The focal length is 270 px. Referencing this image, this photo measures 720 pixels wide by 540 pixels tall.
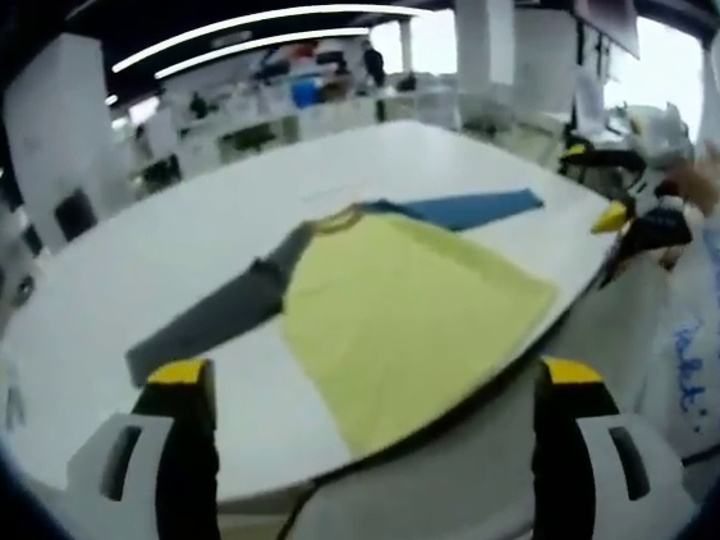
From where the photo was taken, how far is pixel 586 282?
35.1 cm

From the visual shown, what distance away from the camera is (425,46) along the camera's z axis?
4208mm

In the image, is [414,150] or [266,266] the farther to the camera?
[414,150]

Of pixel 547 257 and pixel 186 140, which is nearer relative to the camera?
pixel 547 257

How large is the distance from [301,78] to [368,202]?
6.41 metres

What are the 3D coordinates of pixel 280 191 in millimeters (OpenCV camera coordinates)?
(-227, -219, 727)

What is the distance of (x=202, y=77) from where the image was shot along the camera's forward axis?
4432 mm

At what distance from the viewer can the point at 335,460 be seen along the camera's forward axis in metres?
0.23

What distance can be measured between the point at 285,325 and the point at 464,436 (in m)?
0.28

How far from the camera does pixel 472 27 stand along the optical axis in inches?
108.22

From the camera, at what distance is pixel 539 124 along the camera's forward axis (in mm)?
3626

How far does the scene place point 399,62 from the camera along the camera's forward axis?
16.077ft

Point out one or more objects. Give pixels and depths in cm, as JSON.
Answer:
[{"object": "large white table", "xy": [146, 269], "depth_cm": 51.9}]

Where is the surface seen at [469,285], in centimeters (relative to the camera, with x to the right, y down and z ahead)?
(16.6, 2.6, 39.0)

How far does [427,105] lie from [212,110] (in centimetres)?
502.0

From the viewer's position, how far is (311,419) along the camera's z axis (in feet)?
0.89

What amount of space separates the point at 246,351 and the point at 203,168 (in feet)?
7.64

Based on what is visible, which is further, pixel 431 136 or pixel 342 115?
pixel 342 115
